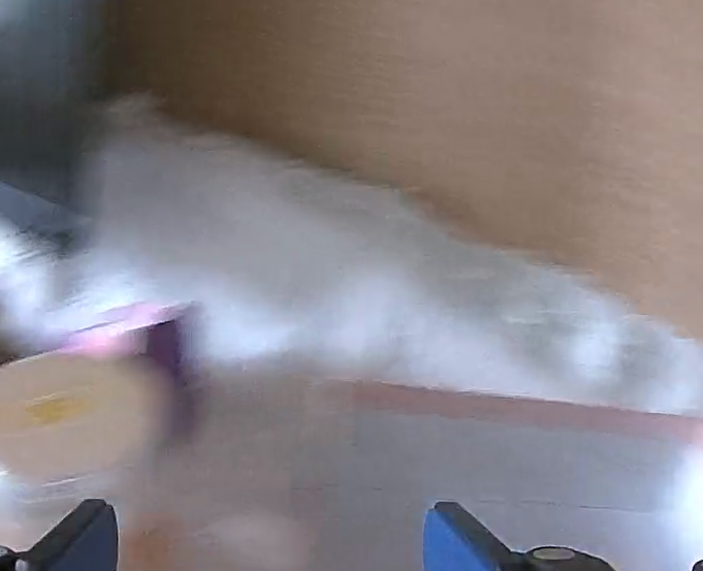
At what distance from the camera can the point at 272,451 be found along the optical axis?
14.53 inches

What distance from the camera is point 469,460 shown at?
1.136 feet

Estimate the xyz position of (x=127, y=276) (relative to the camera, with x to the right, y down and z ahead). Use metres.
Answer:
(-0.129, -0.006, 0.432)

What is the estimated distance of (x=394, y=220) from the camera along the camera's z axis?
411 mm

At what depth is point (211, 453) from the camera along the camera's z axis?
36.3 cm

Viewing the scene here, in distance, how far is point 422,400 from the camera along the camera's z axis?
1.089ft

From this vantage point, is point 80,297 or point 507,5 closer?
point 507,5

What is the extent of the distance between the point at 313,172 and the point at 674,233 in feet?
0.66

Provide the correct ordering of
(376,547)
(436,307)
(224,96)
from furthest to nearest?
(224,96), (436,307), (376,547)

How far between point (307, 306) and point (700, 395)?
0.21m

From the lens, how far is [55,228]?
0.36 meters

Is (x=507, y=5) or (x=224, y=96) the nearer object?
(x=507, y=5)

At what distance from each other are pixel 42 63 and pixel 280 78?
0.15 m

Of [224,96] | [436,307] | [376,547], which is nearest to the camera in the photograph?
[376,547]

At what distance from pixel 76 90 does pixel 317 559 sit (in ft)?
0.78

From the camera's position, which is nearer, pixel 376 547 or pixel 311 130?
pixel 376 547

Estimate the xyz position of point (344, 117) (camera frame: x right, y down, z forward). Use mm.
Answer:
(-3, -95, 429)

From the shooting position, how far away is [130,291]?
0.43 m

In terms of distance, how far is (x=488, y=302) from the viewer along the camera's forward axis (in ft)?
1.29

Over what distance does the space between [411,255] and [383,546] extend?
0.490 feet

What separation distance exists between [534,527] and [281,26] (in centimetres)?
30.1

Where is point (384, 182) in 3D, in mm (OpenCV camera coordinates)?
(19, -58, 433)

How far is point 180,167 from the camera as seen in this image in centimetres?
42.6
